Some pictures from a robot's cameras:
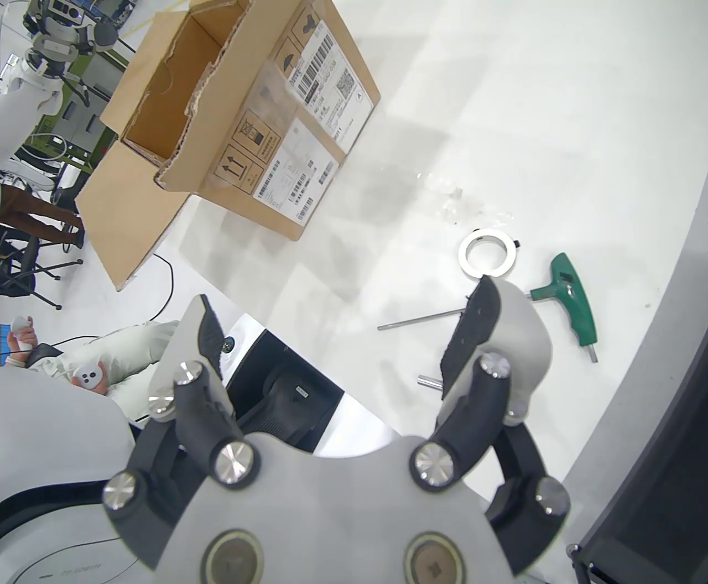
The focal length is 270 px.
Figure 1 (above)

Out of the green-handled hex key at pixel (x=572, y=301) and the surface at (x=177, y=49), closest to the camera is the green-handled hex key at pixel (x=572, y=301).
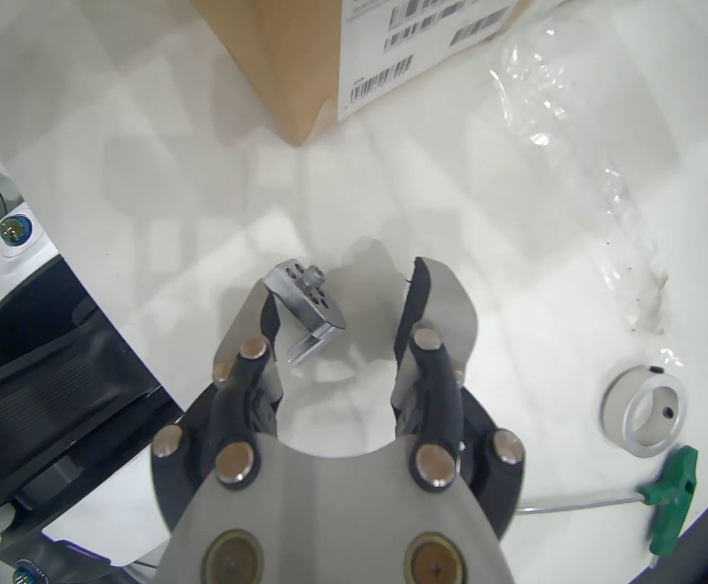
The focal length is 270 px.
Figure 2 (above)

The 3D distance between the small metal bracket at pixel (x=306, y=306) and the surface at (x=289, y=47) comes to 3 in.
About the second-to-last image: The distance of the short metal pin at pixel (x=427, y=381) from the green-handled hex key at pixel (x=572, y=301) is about 6 in.
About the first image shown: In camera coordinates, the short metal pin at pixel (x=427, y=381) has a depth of 11 in.
